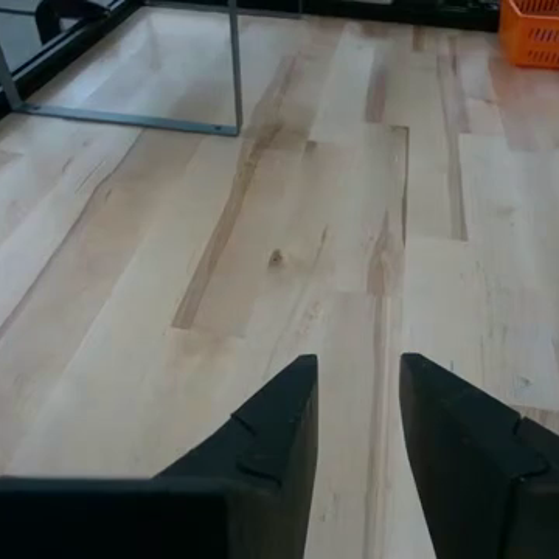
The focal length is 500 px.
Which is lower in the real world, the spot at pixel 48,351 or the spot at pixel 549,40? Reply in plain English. Of the spot at pixel 48,351 and the spot at pixel 549,40, the spot at pixel 48,351 is lower.
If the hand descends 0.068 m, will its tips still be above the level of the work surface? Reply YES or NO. YES
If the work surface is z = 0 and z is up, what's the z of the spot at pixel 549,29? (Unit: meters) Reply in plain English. The spot at pixel 549,29 is 0.043 m above the work surface.
